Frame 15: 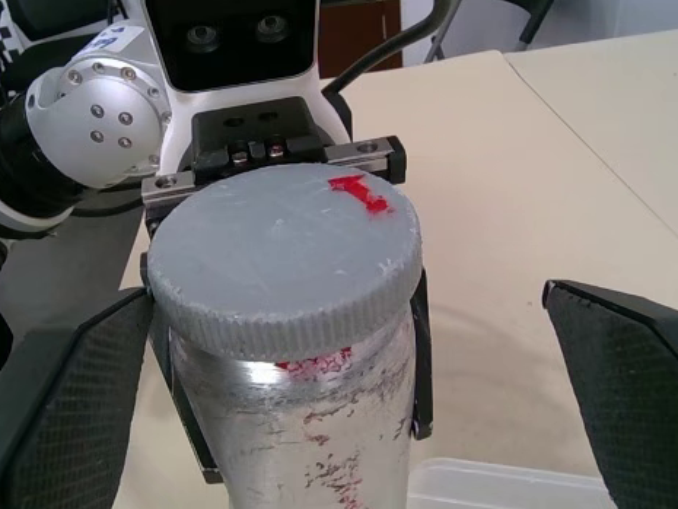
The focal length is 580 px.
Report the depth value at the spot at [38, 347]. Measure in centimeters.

Roughly 6.9 cm.

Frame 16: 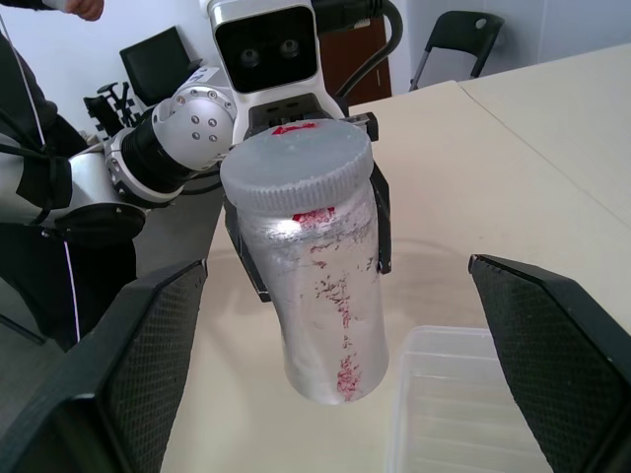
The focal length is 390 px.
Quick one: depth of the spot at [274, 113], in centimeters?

Roughly 20.2 cm.

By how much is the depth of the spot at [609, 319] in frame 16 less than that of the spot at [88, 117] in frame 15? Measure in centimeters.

17.1 cm.

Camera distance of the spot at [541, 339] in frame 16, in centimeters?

Roughly 7.3 cm.

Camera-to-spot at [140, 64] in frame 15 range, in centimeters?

Roughly 23.3 cm.

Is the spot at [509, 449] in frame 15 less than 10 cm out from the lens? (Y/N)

N.

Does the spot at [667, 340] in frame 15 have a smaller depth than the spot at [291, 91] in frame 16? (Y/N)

Y.

